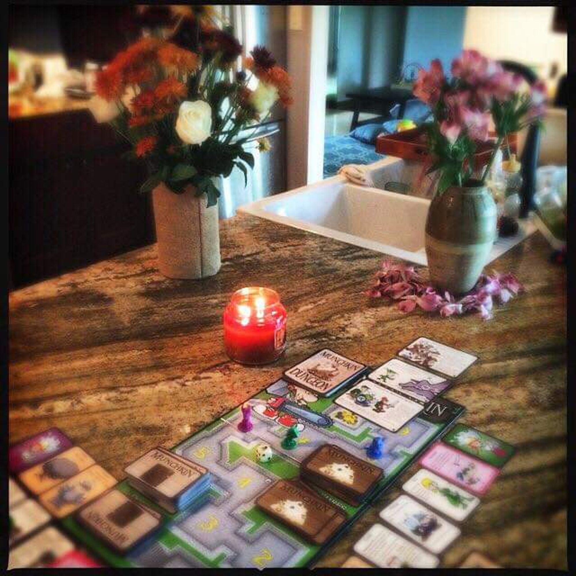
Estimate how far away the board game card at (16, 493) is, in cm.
58.3
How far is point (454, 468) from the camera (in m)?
0.604
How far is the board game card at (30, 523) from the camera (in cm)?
55.7
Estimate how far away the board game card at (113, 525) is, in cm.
53.7
